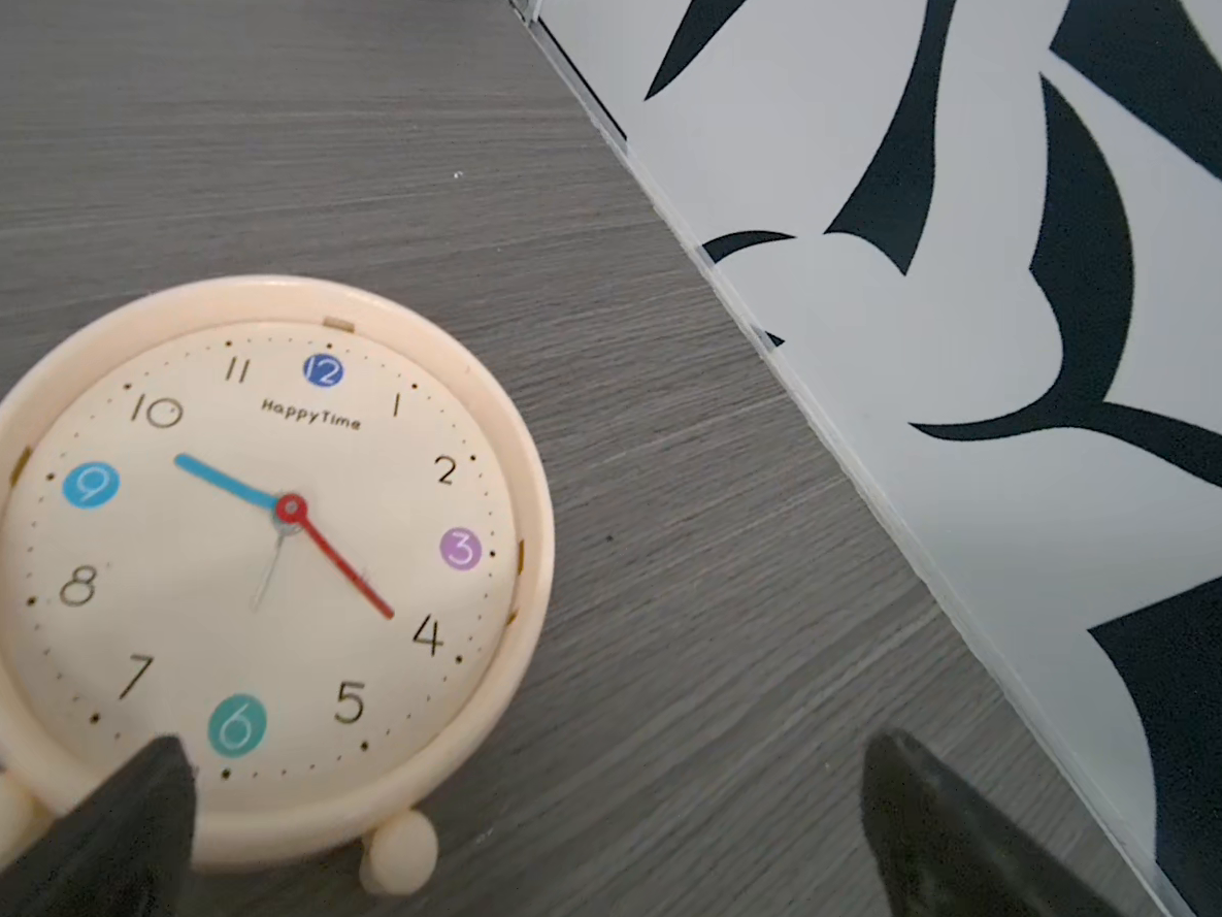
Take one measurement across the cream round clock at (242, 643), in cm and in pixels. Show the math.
Physical span ≈ 11.8 cm
Opposite edges: (229, 867), (264, 275)
Apparent span = √((264 - 229)² + (867 - 275)²) = 593 px
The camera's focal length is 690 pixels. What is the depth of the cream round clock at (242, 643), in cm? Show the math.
Distance from the camera = focal length · physical span / apparent span = 690 · 11.8 / 593 = 13.7 cm
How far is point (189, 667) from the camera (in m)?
0.13
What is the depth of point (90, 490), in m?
0.14
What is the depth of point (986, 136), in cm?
26.8
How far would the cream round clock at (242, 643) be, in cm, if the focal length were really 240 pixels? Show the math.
Distance from the camera = focal length · physical span / apparent span = 240 · 11.8 / 593 = 4.8 cm
